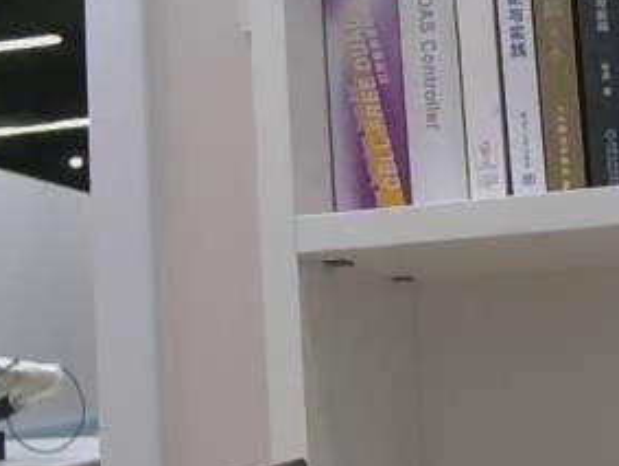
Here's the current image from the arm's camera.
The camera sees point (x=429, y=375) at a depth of 61.2 cm.
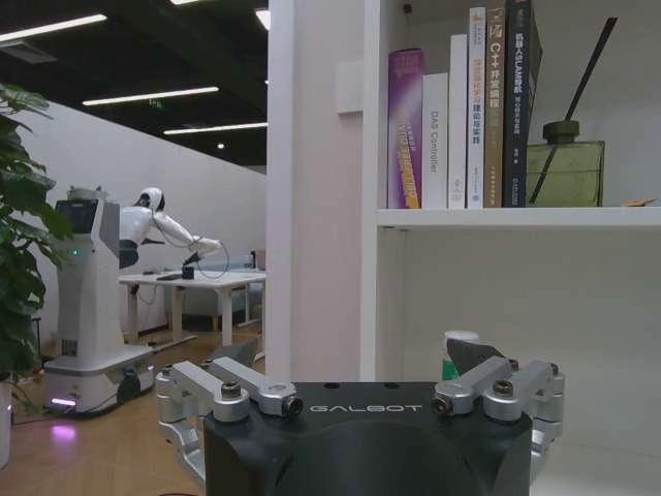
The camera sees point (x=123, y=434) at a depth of 210.5 cm.
